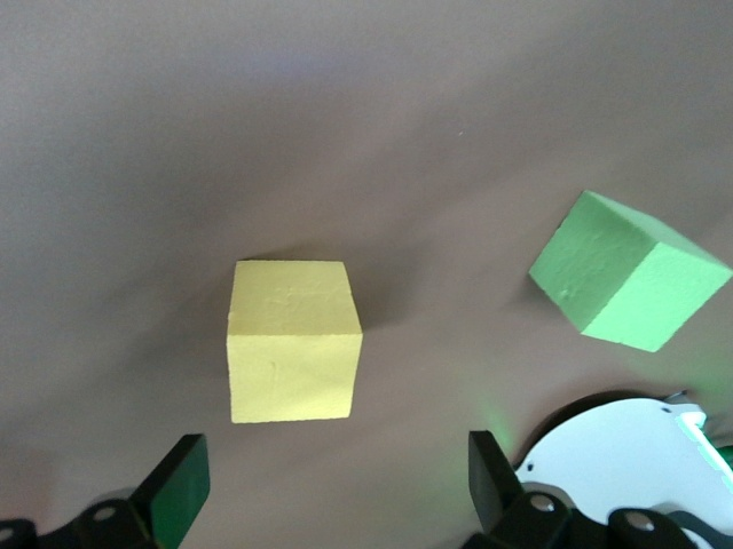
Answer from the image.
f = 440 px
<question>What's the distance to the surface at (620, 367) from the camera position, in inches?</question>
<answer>13.8 inches</answer>
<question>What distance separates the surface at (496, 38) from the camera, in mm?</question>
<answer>194 millimetres</answer>
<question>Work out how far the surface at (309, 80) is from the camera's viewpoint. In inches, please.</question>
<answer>7.5 inches</answer>
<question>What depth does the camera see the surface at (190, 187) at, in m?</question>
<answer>0.207 metres</answer>
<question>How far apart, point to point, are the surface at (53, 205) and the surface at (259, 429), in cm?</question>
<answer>19.6 centimetres</answer>
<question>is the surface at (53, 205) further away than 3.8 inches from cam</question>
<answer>yes</answer>
